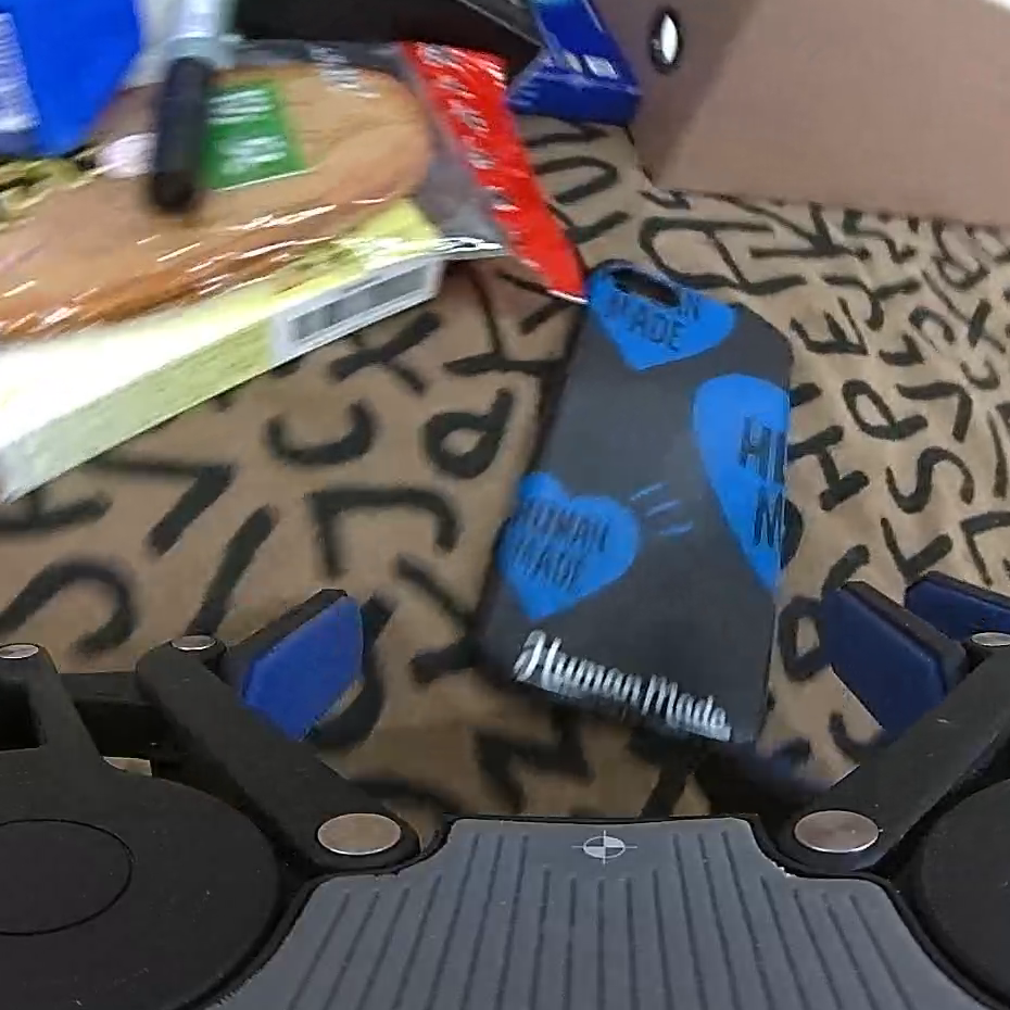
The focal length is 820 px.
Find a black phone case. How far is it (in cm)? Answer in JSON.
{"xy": [640, 545], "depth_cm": 18.3}
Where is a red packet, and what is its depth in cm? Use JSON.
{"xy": [465, 84], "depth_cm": 22.8}
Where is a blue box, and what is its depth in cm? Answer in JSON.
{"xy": [7, 25], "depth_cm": 12.2}
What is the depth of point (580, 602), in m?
0.169
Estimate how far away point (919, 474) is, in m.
0.248
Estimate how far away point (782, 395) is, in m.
0.232
